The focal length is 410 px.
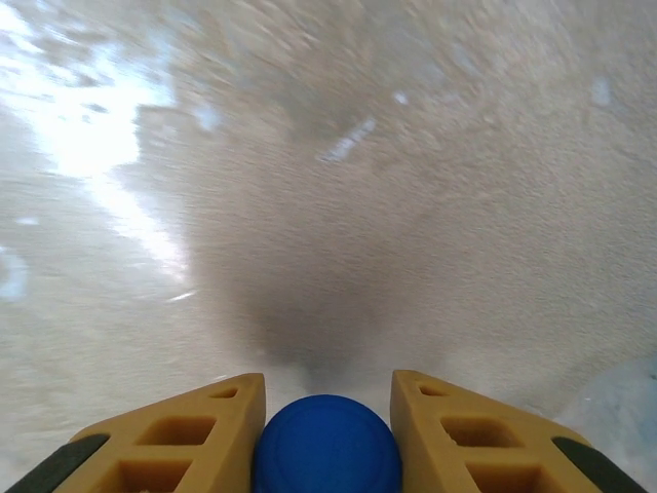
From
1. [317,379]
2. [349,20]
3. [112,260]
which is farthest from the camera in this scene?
[317,379]

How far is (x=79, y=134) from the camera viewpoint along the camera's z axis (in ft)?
0.23

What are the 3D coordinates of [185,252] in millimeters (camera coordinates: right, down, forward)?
(-30, 2, 85)

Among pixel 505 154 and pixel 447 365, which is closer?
pixel 505 154

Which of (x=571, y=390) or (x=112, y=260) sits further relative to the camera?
(x=571, y=390)

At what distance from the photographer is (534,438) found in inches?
2.47

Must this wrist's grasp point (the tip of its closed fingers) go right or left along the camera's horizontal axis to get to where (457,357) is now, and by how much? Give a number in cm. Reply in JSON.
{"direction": "right", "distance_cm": 3.4}

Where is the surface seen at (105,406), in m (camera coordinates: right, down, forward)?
(-0.059, 0.044, 0.108)

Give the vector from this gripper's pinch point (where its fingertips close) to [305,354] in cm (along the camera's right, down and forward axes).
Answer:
(-0.6, -0.6, 0.9)

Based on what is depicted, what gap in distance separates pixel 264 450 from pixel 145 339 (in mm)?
42

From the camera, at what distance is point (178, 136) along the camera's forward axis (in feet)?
0.24

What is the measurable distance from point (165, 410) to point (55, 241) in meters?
0.04

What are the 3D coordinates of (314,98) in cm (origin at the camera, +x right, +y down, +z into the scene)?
(-0.2, -2.6, 7.1)

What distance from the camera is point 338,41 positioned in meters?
0.07

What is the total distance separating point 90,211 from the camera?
3.12 inches

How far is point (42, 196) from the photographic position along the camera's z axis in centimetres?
7.7

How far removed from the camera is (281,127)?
0.240ft

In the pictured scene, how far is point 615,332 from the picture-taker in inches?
4.12

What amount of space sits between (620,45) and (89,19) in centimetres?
8.8

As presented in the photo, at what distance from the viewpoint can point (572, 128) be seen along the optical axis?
0.08 meters

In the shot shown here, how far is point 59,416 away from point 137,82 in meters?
0.09

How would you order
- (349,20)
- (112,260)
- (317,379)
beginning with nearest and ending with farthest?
(349,20) → (112,260) → (317,379)

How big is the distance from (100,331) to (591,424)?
0.472ft

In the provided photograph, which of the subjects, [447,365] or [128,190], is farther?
[447,365]

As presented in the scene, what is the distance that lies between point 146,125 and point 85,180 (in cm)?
1.7

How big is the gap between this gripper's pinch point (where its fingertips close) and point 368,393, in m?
0.02

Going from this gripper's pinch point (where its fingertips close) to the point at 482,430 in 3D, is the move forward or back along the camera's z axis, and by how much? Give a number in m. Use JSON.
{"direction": "back", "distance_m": 0.022}
